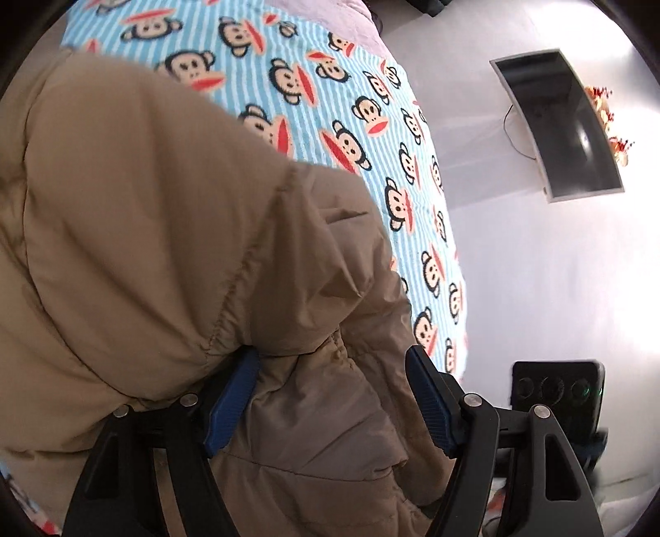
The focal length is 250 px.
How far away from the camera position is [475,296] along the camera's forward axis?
1.166 m

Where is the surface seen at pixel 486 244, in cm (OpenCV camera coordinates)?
(75.6, -18.4, 108.5)

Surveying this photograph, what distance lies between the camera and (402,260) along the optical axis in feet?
1.314

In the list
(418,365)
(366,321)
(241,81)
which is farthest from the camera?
(241,81)

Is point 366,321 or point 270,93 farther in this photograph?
point 270,93

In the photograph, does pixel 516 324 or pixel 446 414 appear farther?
pixel 516 324

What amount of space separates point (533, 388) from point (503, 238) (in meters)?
1.144

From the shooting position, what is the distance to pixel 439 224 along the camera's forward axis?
0.533 meters

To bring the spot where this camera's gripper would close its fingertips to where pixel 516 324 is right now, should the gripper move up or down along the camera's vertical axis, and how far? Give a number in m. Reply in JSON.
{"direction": "down", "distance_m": 0.184}

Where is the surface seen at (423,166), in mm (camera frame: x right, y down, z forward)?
(197, -252, 491)

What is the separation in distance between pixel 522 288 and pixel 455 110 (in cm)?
96.2

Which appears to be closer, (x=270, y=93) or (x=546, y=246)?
(x=270, y=93)

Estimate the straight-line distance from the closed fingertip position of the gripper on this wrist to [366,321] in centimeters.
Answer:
2.3

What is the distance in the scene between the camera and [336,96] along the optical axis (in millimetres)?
329

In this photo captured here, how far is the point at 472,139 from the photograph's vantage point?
98.3cm

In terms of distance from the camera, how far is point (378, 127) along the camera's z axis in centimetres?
38.4

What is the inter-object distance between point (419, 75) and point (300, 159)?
4.474 feet

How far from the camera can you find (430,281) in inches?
19.00

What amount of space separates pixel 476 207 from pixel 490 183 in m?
0.148

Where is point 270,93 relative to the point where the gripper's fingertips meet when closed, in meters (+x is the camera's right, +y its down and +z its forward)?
(-0.079, -0.276, 0.124)

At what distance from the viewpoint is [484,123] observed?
0.915 meters

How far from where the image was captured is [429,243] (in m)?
0.486

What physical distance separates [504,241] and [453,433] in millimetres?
1265

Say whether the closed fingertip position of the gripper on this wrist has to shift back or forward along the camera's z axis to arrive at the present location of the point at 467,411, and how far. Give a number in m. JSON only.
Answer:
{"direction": "back", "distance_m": 0.064}

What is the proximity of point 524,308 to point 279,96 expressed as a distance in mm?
1316

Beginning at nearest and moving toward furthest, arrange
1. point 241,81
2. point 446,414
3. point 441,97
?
point 446,414, point 241,81, point 441,97

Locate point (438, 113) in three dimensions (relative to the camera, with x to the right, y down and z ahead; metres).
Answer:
(0.562, -0.893, 1.048)
